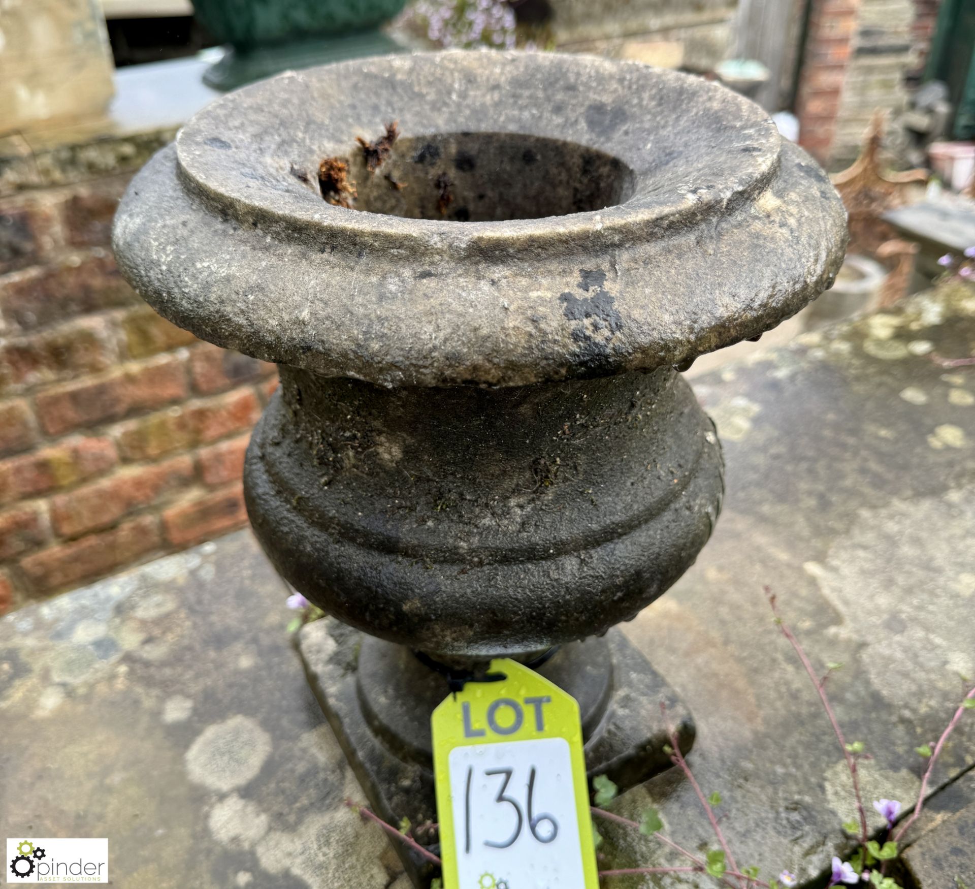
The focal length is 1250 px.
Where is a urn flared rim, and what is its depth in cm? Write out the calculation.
Location: (483, 274)
Edges: (114, 233), (840, 216)
Span in pixels = √((840 − 114)² + (233 − 216)²) = 726 px
Actual span ≈ 27.4 cm
Depth = focal length × actual span ÷ span in pixels = 1250 × 27.4 ÷ 726 = 47.2 cm
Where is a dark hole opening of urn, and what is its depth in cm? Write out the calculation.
Location: (486, 180)
Edges: (322, 183), (632, 177)
Span in pixels = √((632 − 322)² + (183 − 177)²) = 310 px
Actual span ≈ 15.1 cm
Depth = focal length × actual span ÷ span in pixels = 1250 × 15.1 ÷ 310 = 60.9 cm
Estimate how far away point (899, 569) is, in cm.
74.6
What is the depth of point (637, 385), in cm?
52.2
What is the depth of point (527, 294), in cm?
44.6
